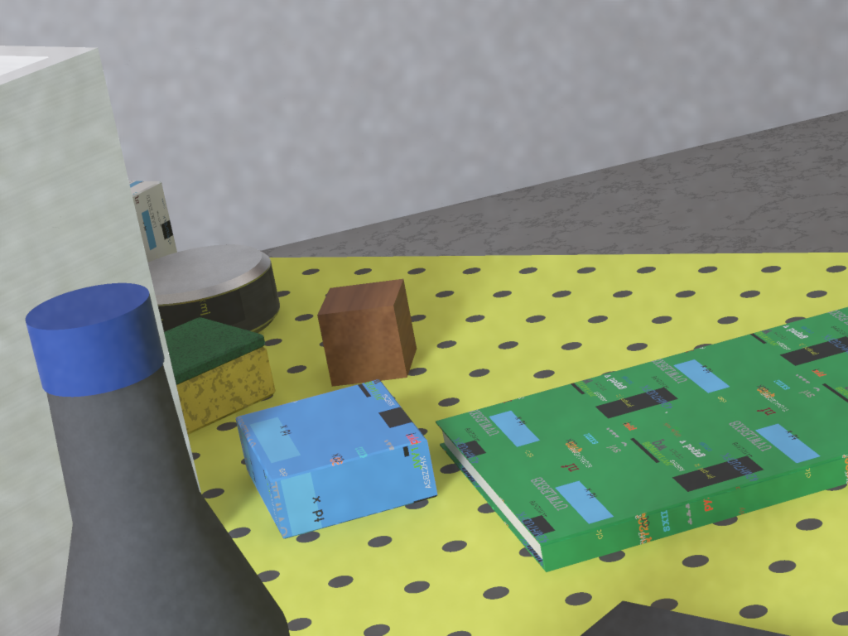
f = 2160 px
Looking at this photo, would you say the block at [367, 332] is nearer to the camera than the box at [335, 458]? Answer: no
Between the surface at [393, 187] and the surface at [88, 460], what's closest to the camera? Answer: the surface at [88, 460]
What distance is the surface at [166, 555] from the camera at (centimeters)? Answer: 51.8 centimeters
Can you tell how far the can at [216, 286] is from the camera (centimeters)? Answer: 115.2 centimeters
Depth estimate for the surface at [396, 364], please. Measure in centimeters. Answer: 107.2 centimeters
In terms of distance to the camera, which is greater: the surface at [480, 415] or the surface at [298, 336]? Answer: the surface at [298, 336]
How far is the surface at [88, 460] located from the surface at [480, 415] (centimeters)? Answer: 47.9 centimeters
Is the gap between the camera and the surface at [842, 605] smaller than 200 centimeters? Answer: yes
